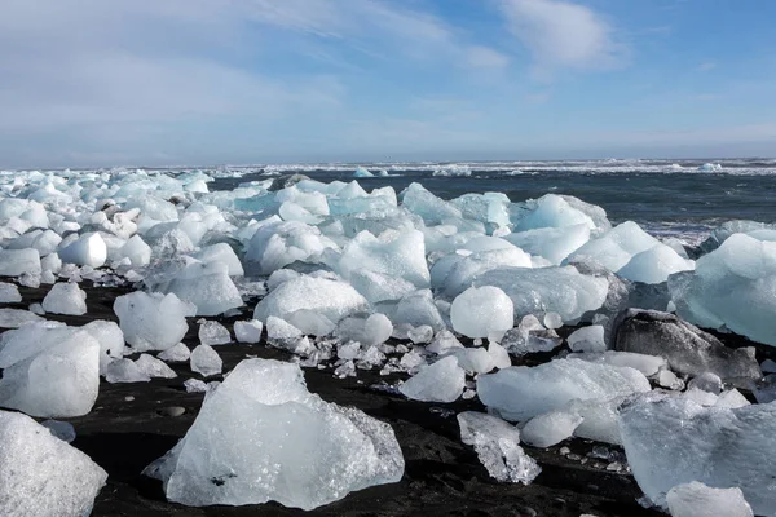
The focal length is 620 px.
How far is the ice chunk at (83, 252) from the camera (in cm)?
502.3
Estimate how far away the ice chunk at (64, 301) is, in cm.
332.4
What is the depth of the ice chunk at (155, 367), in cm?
236.1
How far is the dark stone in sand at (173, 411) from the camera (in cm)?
197.4
